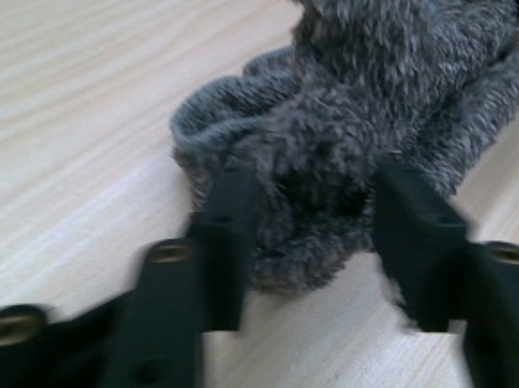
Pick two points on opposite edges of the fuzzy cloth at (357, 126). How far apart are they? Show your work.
Physical size ≈ 13.2 cm
Edges: (171, 126), (503, 126)
Size in pixels = 503 − 171 = 332 px
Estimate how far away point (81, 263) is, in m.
0.139
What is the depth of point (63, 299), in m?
0.132
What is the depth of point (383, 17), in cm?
10.6
